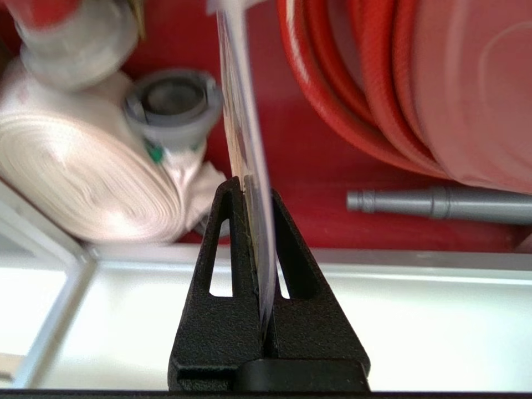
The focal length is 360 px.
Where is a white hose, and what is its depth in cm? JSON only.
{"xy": [62, 148], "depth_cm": 39.2}
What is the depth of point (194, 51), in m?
0.405
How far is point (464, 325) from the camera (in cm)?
39.6
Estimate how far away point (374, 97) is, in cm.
25.7
